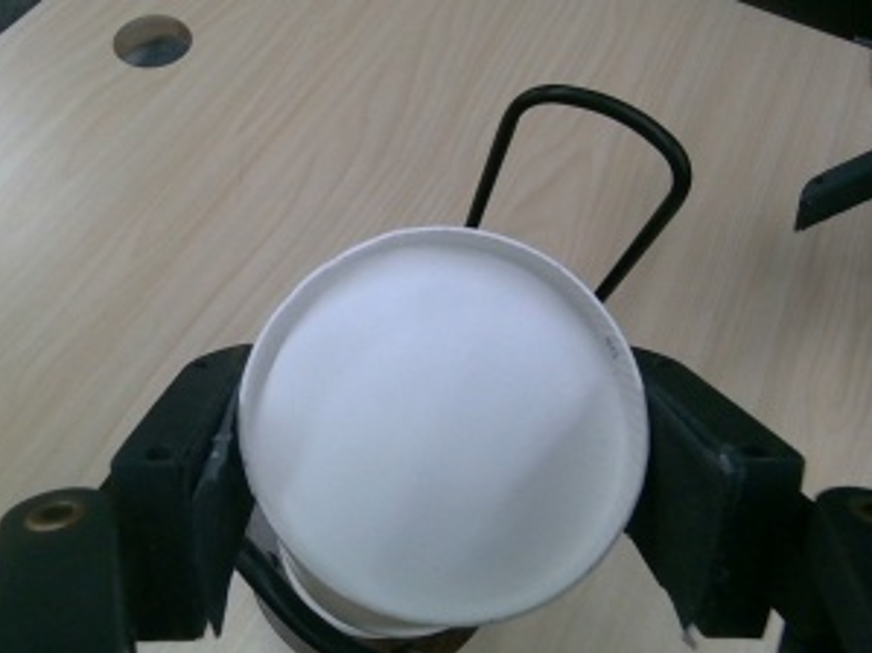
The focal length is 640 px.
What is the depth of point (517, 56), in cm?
40.6
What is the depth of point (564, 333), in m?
0.085
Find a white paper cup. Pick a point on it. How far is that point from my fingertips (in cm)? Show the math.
Where the fingertips would meet: pixel (422, 392), depth ≈ 11.4 cm
White paper cup: pixel (441, 403), depth ≈ 8.3 cm
Ahead = object depth - fingertip depth = 8.3 - 11.4 = -3.1 cm
Right of the fingertips ≈ 0.0 cm
Down from the fingertips ≈ -0.1 cm
Total distance = √(ahead² + right² + down²) = √((-3.1)² + 0.0² + (-0.1)²) = 3.1 cm
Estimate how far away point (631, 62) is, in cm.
40.7
